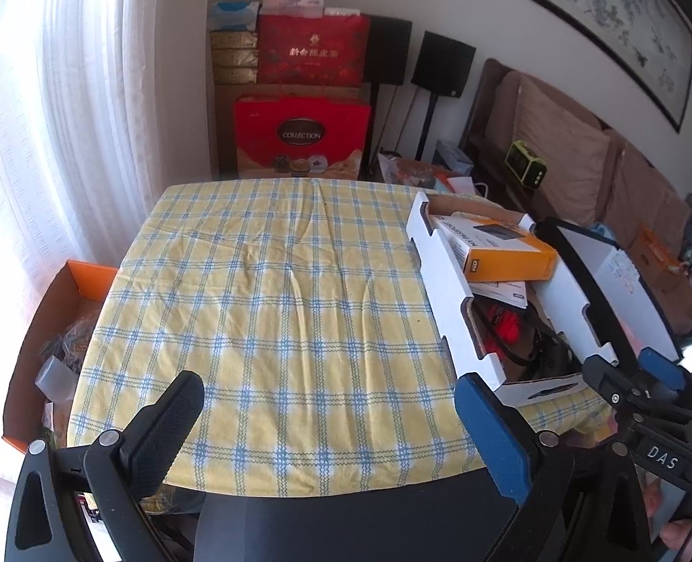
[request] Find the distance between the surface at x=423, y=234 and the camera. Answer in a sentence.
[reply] The z-distance from the camera to the surface at x=423, y=234 is 33 centimeters.
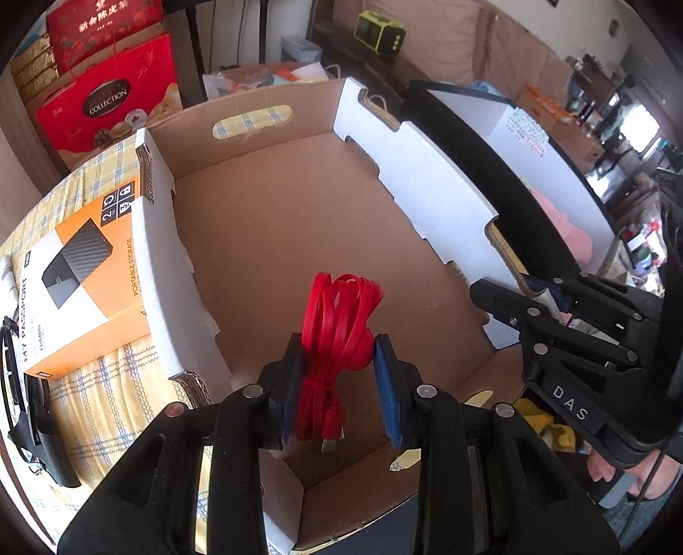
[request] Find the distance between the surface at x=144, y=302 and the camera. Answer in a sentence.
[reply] The z-distance from the camera to the surface at x=144, y=302 is 8 centimeters.
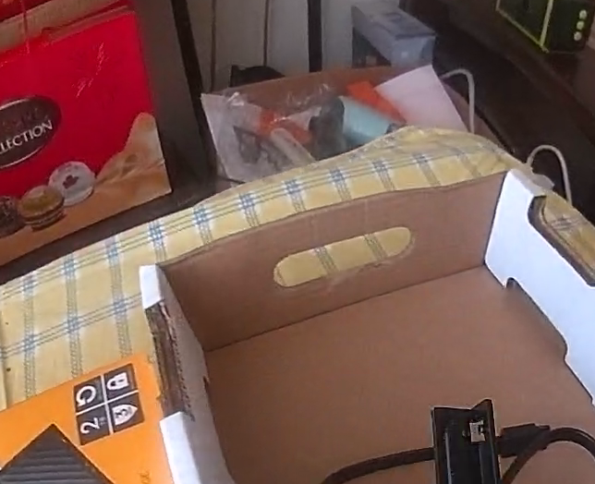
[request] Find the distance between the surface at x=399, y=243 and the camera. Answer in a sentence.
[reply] The z-distance from the camera to the surface at x=399, y=243 is 28 centimeters.
